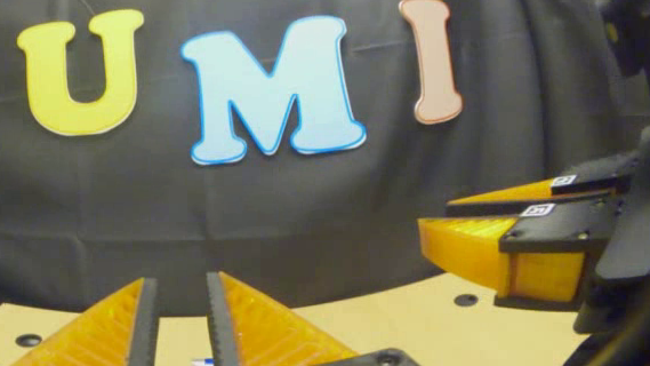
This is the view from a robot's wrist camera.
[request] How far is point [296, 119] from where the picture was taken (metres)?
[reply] roughly 0.797 m
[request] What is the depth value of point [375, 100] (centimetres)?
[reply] roughly 82.4 cm
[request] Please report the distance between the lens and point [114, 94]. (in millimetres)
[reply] roughly 684 mm
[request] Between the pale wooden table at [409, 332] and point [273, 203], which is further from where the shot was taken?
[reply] point [273, 203]
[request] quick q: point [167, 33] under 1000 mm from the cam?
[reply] yes
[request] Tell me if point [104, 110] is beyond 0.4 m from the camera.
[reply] yes
